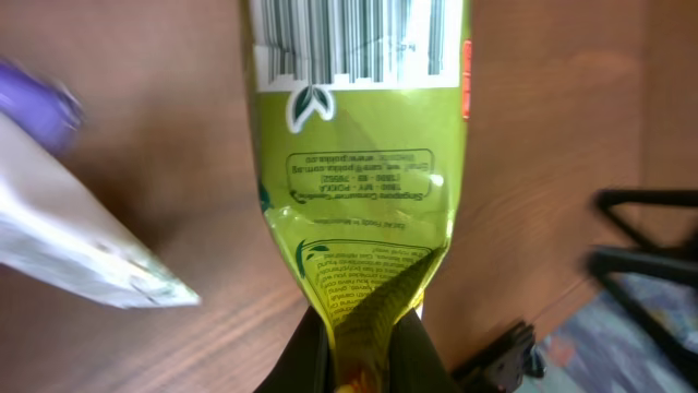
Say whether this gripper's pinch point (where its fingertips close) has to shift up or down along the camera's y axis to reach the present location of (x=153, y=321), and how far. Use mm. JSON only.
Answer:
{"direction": "down", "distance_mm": 58}

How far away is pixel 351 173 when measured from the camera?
84 millimetres

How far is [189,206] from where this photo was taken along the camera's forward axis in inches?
10.33

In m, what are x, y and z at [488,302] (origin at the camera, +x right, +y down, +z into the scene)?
(0.184, 0.141, 0.473)

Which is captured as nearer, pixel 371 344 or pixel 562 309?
pixel 371 344

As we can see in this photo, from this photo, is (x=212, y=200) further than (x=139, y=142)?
Yes

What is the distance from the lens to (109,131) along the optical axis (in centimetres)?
23.0

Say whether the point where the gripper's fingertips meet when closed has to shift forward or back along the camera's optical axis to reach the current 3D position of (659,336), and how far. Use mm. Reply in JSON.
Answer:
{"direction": "forward", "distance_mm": 64}

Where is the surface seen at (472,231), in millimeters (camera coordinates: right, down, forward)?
(151, 43, 436)

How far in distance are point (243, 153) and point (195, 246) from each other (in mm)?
80

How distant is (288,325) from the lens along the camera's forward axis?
31.9 centimetres

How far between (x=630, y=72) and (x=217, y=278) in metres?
0.726

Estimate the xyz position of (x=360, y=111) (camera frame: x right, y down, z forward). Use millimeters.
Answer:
(2, -19, 80)

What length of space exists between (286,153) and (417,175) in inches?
1.24

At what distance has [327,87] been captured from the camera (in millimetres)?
80

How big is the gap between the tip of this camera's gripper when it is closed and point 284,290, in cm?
23.0

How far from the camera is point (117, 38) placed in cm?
22.6

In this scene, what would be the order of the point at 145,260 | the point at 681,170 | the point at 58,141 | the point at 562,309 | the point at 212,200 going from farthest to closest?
the point at 681,170 → the point at 562,309 → the point at 212,200 → the point at 58,141 → the point at 145,260

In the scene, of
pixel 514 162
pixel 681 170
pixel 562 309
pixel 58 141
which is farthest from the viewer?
pixel 681 170

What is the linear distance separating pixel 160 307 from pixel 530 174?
0.463 meters

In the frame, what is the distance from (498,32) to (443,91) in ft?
1.328

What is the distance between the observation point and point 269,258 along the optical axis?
301 mm

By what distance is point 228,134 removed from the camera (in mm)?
270

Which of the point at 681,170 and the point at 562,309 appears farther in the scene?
the point at 681,170

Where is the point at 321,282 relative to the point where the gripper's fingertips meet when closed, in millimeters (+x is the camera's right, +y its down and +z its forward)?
(-6, -14, -12)

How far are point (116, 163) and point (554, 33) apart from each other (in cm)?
53.2

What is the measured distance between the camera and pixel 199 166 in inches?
10.33
